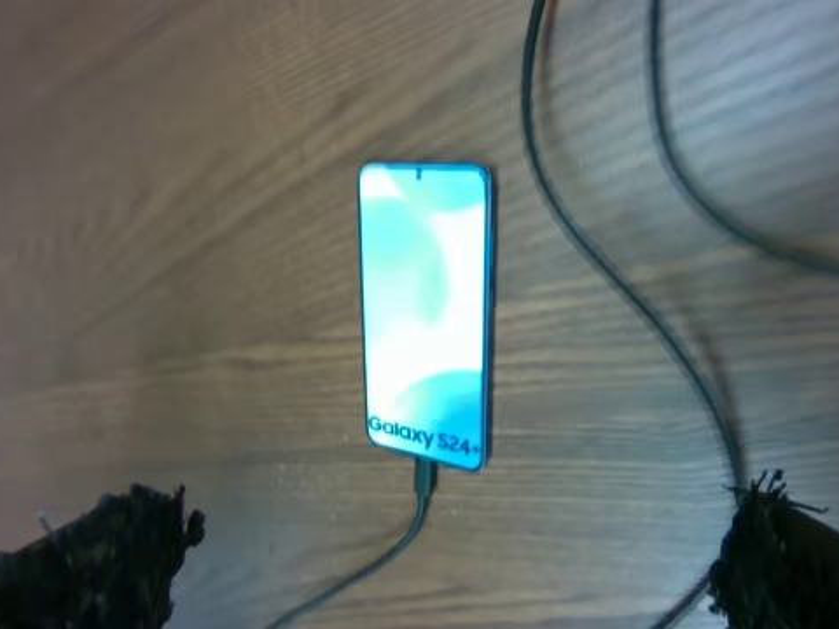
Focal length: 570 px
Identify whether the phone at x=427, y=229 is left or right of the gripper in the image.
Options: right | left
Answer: left
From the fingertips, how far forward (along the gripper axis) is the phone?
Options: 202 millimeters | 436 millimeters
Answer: 202 millimeters
